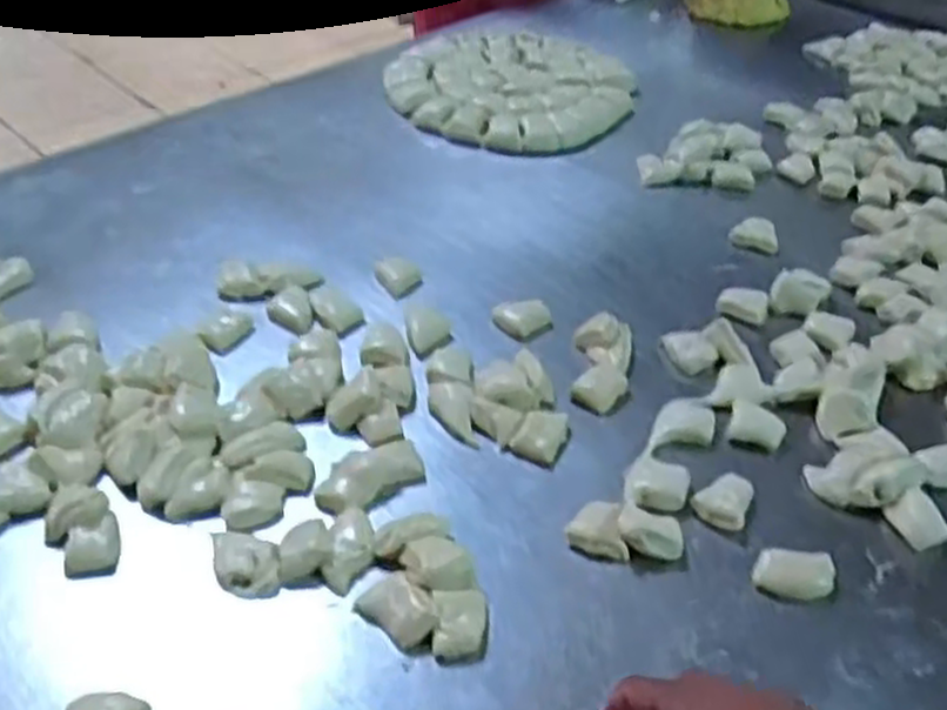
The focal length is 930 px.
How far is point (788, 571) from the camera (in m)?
0.590
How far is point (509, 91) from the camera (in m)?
1.172
